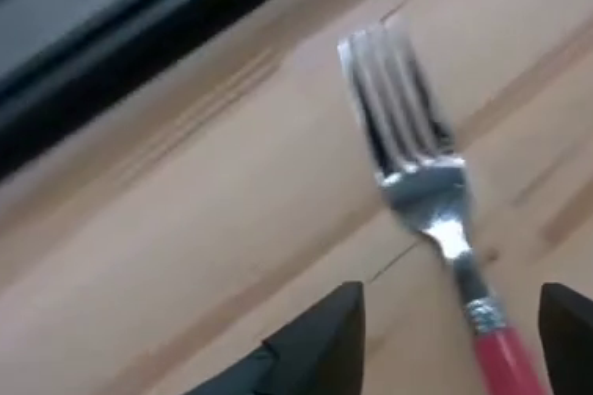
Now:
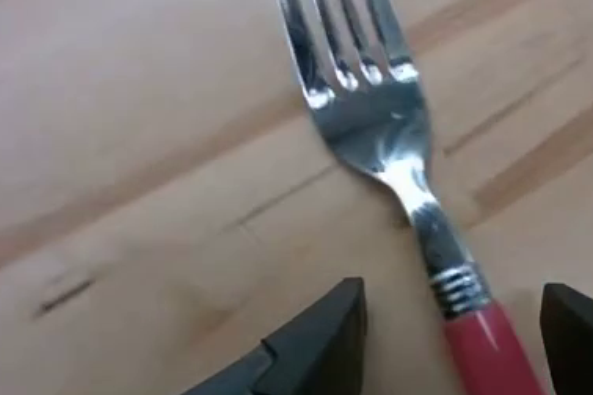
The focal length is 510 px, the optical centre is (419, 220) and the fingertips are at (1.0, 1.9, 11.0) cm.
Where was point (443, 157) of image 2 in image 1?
[511, 208]
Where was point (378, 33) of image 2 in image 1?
[432, 126]
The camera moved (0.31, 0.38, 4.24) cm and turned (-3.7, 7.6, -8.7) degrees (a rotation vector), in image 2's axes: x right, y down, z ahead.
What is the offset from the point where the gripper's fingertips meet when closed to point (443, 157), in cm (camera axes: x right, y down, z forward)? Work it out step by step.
Same point in image 1: (511, 208)
Lens distortion: small
With the camera's turn undone = (511, 208) rotated by (3.7, -7.6, 8.7) degrees = (446, 184)
Shift in y = 184 - 157 = 27 px
Pixels from centre = 184 - 220 = -36 px
Depth = (focal length · move down - pixels from centre · move ahead) / shift = (510 · 0.38 - (-36) · 4.24) / 27 = (193.8 - (-152.64)) / 27 = 346.44 / 27 = 12.8 cm
Right of the camera = (x - centre x) · depth / focal length = (443 - 419) · 12.8 / 510 = 0.6 cm
Down from the camera = (y - centre y) · depth / focal length = (157 - 220) · 12.8 / 510 = -1.6 cm
From the fingertips = (right, down, depth) - fingertips = (0.6, -1.6, 12.8) - (1.0, 1.9, 11.0) = (-0.4, -3.5, 1.8) cm
Would closing now pinch that exact spot? no
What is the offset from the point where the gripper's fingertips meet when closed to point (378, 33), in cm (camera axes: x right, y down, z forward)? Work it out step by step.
Same point in image 1: (432, 126)
Lens distortion: small
With the camera's turn undone = (432, 126) rotated by (3.7, -7.6, 8.7) degrees = (381, 89)
Shift in y = 89 - 33 = 56 px
Pixels from centre = 89 - 220 = -131 px
Depth = (focal length · move down - pixels from centre · move ahead) / shift = (510 · 0.38 - (-131) · 4.24) / 56 = (193.8 - (-555.44)) / 56 = 749.24 / 56 = 13.4 cm
Right of the camera = (x - centre x) · depth / focal length = (378 - 419) · 13.4 / 510 = -1.1 cm
Down from the camera = (y - centre y) · depth / focal length = (33 - 220) · 13.4 / 510 = -4.9 cm
From the fingertips = (right, down, depth) - fingertips = (-1.1, -4.9, 13.4) - (1.0, 1.9, 11.0) = (-2.1, -6.8, 2.4) cm
Would closing now pinch that exact spot? no
